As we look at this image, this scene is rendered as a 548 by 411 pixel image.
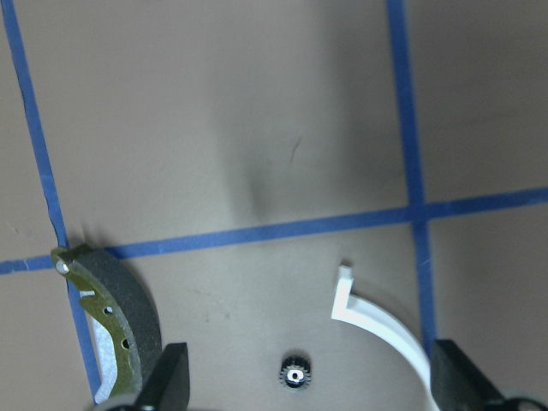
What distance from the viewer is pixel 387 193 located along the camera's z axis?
0.25m

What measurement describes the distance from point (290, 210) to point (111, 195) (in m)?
0.12

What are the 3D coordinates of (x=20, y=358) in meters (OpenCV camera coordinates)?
(-0.193, 0.114, 0.297)

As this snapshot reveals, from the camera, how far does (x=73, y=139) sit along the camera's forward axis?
265 millimetres

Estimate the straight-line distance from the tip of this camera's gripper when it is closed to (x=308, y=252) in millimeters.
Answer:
104

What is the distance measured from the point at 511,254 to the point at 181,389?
0.21 metres

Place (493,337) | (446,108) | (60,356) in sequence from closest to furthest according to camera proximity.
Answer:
1. (446,108)
2. (493,337)
3. (60,356)

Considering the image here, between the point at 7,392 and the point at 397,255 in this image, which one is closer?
the point at 397,255

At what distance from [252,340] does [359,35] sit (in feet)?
0.68

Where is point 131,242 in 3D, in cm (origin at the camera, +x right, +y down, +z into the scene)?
(-9.9, 2.4, 27.3)

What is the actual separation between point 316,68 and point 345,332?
17.1 centimetres

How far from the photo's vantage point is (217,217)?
263 millimetres

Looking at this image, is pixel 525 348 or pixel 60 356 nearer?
pixel 525 348

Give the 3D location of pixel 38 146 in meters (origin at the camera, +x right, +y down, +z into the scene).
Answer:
(-0.161, -0.041, 0.268)

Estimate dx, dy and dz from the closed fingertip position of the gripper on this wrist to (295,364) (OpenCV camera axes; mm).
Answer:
(1, 51, 113)

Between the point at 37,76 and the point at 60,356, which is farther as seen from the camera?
the point at 60,356

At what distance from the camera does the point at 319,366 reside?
27.2 centimetres

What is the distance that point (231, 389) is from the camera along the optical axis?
0.928 feet

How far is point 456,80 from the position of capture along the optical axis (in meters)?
0.23

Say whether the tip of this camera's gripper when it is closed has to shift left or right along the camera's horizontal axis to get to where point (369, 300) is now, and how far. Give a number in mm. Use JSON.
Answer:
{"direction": "right", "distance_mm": 49}

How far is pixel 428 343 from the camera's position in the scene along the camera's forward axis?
26.1 centimetres

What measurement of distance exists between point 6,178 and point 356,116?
241 millimetres

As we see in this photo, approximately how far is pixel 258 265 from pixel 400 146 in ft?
0.39

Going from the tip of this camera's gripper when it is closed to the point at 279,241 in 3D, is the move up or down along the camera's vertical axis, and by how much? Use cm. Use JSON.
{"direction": "up", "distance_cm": 3.5}

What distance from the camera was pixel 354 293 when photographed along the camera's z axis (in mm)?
261

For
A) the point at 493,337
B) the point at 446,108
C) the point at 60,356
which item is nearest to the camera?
the point at 446,108

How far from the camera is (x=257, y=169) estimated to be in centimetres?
25.5
